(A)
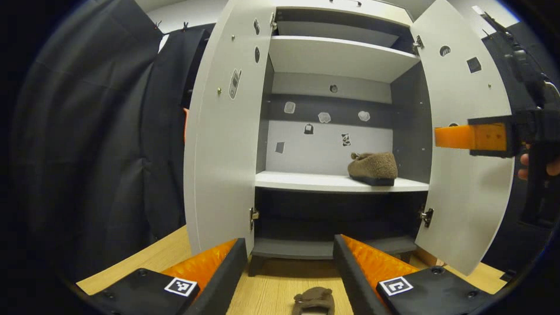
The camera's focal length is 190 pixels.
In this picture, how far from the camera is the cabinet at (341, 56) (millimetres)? 516mm.
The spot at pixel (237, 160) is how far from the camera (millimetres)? 318mm.
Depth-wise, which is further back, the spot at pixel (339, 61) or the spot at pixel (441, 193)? The spot at pixel (339, 61).
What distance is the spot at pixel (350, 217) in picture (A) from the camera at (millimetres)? 654mm.
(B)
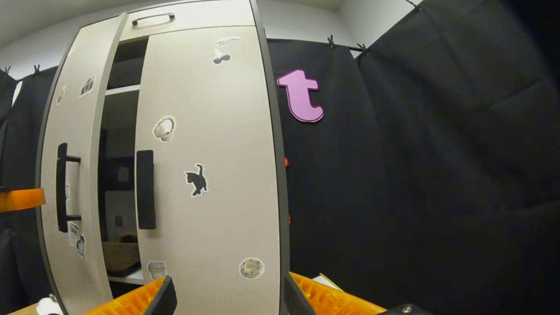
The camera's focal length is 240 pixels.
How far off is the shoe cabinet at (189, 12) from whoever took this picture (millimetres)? 454mm.
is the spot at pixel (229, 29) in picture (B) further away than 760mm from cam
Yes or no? No.
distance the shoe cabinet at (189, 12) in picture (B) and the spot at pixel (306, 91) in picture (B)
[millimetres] 633mm.
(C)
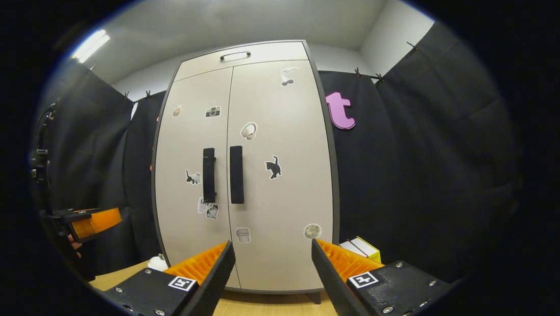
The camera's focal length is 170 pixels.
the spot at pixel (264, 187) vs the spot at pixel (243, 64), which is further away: The spot at pixel (243, 64).
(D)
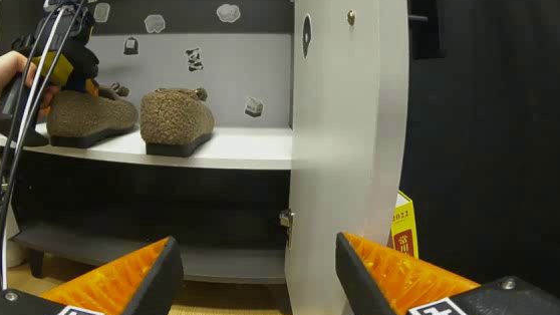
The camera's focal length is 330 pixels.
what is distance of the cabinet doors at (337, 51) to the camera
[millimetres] 174mm.
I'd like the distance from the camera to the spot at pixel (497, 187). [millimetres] 776mm.
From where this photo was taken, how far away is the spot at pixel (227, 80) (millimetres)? 631mm.
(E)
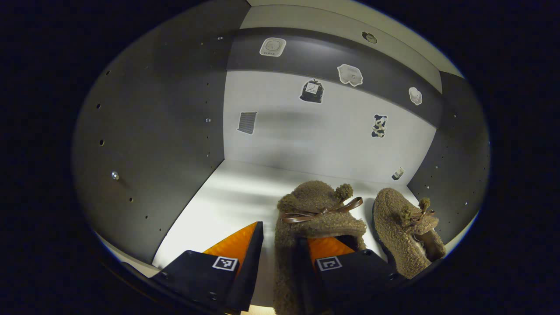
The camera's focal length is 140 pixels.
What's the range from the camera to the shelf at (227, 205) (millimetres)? 180mm.
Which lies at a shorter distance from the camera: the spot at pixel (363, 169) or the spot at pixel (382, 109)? The spot at pixel (382, 109).
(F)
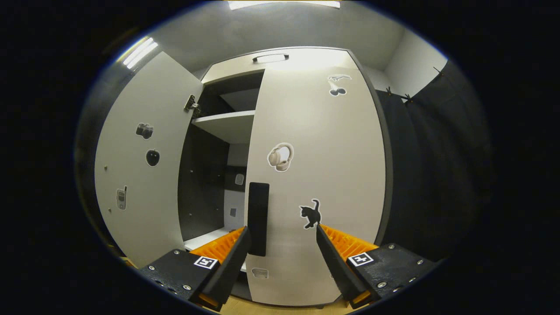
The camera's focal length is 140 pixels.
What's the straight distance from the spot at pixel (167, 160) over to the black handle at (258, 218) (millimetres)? 281mm.
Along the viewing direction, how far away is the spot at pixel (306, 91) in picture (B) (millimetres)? 979mm.
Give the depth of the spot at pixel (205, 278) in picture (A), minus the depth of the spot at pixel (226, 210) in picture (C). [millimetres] -291mm.
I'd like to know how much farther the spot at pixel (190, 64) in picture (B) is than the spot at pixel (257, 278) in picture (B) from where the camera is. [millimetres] 58mm.
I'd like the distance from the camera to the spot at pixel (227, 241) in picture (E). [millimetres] 89mm.
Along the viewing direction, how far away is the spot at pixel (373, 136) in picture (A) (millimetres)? 697mm.
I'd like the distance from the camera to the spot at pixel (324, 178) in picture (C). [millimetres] 381mm.
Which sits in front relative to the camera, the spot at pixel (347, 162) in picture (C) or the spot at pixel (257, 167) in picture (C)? The spot at pixel (257, 167) in picture (C).
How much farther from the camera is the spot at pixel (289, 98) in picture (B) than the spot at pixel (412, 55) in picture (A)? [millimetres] 551mm.
